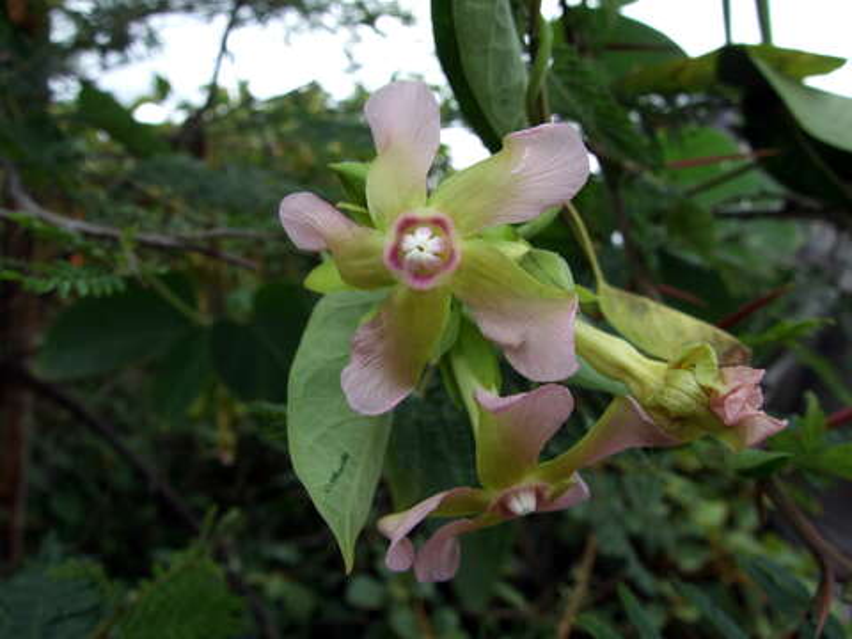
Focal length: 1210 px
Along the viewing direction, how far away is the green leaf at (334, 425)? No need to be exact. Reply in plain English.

Close to 0.15 m.

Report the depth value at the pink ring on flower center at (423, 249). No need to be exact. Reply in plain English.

The depth is 0.14 m.

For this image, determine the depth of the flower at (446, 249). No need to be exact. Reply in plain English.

Approximately 0.14 m.

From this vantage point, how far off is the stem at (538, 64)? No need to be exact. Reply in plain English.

It's roughly 0.16 m from the lens.

